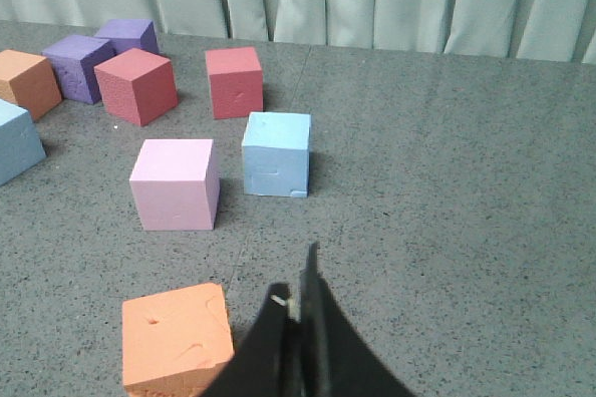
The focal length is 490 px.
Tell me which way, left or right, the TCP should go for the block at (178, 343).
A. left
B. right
A
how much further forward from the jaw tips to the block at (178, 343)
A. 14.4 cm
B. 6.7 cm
A
